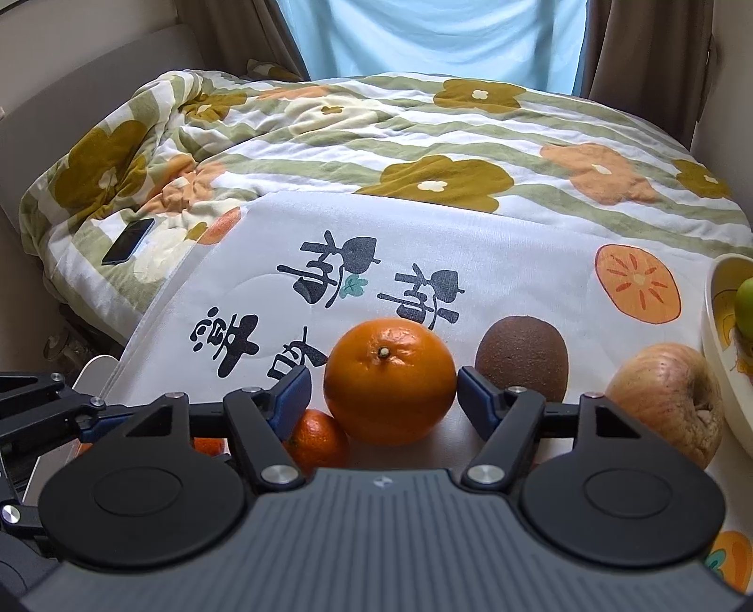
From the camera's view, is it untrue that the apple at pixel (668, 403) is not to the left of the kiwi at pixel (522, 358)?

no

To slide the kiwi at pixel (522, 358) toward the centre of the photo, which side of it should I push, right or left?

right

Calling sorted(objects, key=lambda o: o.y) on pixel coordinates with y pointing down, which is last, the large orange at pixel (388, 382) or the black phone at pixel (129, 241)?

the large orange

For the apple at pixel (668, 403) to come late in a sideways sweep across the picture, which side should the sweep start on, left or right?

left

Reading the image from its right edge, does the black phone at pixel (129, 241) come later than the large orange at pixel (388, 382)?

yes

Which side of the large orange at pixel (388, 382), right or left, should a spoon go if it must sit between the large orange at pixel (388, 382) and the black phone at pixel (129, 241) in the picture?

left

